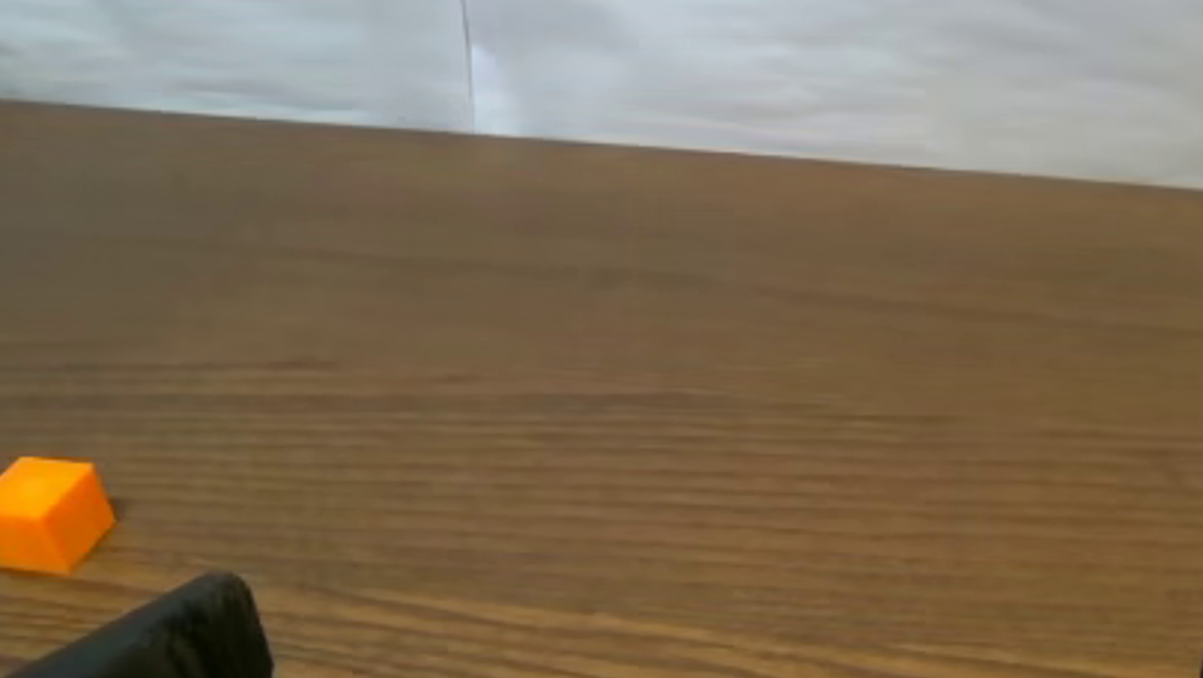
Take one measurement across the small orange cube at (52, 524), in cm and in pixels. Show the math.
Real span ≈ 3.7 cm
Opposite edges: (3, 475), (81, 553)
Span in the image = √((81 − 3)² + (553 − 475)²) = 110 px
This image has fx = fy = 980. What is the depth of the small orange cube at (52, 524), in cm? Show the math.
Distance from the camera = focal length × real span ÷ span in the image = 980 × 3.7 ÷ 110 = 33.0 cm
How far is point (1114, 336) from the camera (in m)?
0.473
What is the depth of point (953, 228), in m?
0.562
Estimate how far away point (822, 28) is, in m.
0.587
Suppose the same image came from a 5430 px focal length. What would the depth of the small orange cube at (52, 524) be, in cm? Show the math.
Distance from the camera = focal length × real span ÷ span in the image = 5430 × 3.7 ÷ 110 = 182.6 cm
